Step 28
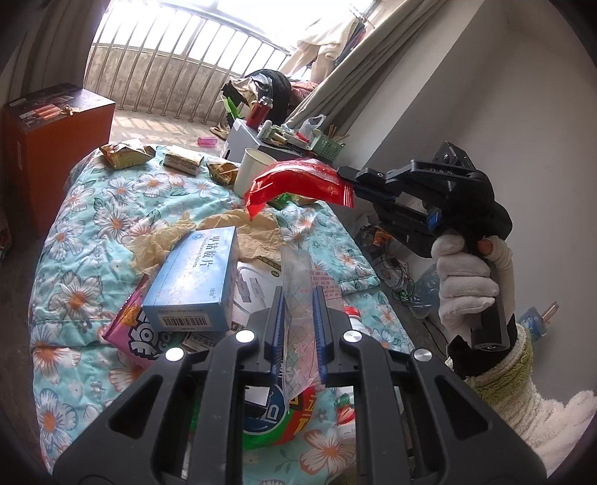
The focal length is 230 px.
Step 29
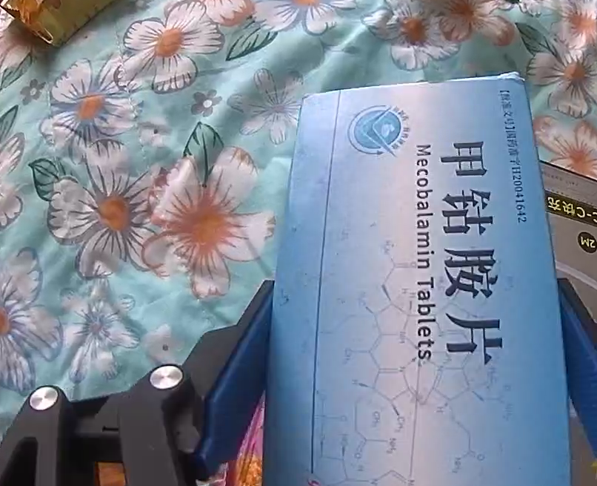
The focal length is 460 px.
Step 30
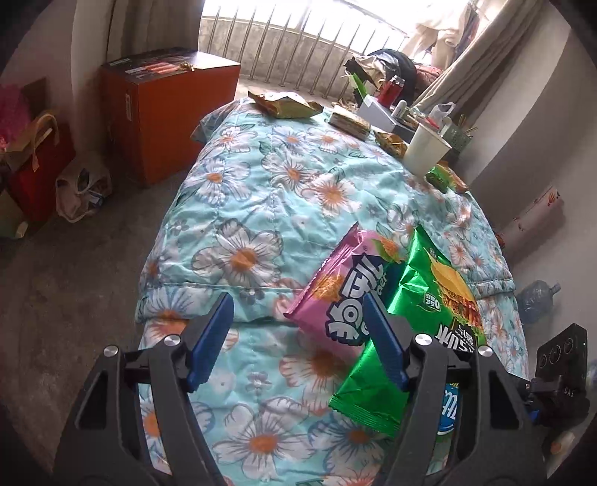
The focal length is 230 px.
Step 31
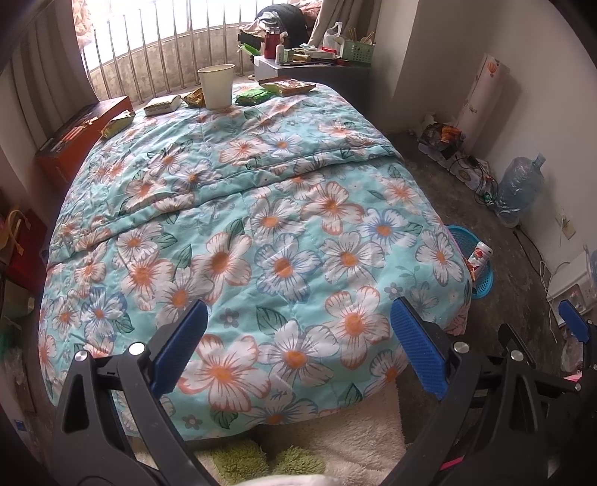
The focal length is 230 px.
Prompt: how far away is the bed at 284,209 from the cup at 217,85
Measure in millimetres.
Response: 297 millimeters.

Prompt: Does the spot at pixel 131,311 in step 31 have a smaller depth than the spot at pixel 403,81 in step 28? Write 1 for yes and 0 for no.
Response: 1

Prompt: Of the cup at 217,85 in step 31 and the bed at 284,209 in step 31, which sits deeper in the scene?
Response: The cup.

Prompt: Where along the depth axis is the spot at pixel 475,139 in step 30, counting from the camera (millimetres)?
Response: 1053 millimeters.

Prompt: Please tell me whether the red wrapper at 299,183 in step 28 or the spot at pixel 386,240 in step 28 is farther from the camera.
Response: The spot at pixel 386,240 in step 28.

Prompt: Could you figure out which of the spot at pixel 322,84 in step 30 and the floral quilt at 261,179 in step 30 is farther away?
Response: The spot at pixel 322,84 in step 30.

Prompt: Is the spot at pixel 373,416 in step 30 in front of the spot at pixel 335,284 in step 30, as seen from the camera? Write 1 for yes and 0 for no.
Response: 1

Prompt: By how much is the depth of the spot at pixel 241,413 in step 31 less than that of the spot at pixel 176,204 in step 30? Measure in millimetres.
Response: 47 millimeters.

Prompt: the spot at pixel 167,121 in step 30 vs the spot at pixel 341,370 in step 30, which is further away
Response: The spot at pixel 167,121 in step 30.

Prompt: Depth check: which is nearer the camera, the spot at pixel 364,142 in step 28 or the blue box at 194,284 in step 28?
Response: The blue box at 194,284 in step 28.

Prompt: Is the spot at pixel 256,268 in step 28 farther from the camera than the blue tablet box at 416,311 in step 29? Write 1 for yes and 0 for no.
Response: 1

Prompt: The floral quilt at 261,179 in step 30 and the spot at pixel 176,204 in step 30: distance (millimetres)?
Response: 90 millimeters.

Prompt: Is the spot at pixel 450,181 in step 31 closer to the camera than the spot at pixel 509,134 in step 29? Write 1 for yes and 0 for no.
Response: 0

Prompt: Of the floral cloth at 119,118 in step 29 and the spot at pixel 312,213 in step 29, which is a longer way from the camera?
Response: The floral cloth at 119,118 in step 29.

